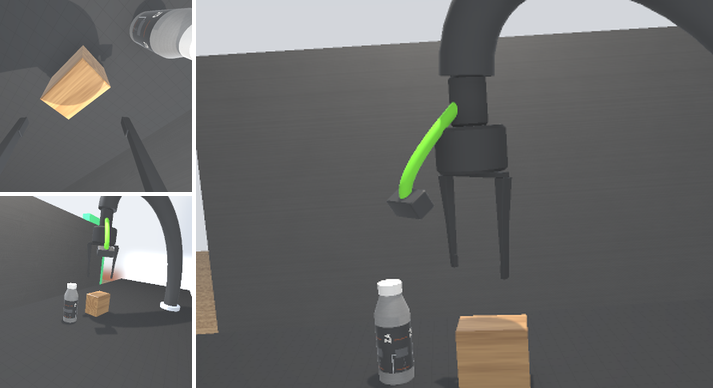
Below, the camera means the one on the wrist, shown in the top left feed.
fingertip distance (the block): 6.4cm
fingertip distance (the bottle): 11.4cm
